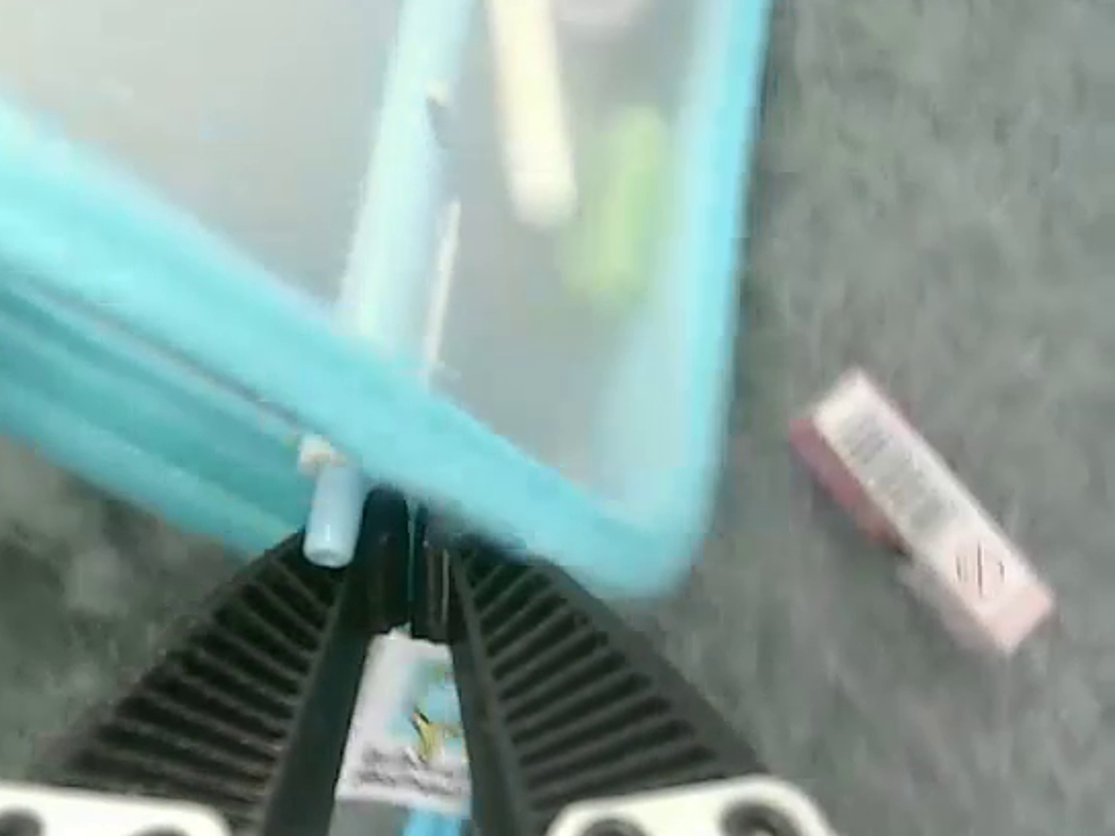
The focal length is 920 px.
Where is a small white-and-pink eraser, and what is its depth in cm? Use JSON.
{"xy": [859, 445], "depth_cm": 19.8}
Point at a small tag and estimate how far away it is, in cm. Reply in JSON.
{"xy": [404, 757], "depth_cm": 17.3}
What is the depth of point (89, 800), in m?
0.076
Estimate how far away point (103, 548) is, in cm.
17.8
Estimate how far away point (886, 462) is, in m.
0.197
